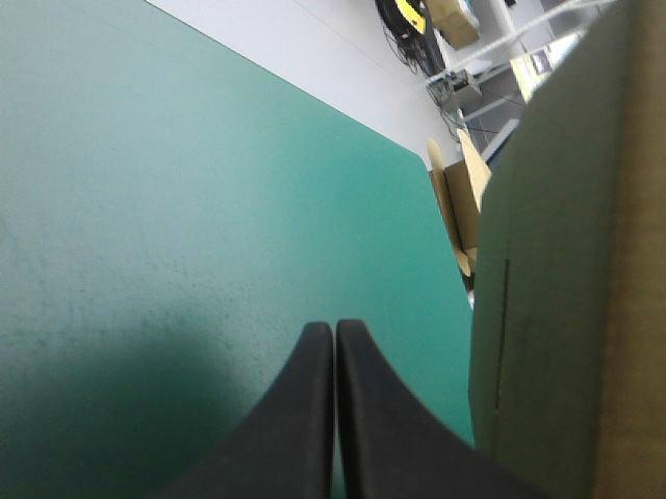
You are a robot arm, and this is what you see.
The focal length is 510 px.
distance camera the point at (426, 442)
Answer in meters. About 0.070 m.
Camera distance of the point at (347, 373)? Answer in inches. That's 3.6 in.
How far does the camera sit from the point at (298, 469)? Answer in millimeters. 64 mm, roughly.
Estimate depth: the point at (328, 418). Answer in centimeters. Roughly 8.9 cm.
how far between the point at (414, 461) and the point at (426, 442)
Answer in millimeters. The distance is about 5 mm.
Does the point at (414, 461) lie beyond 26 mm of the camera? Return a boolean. true
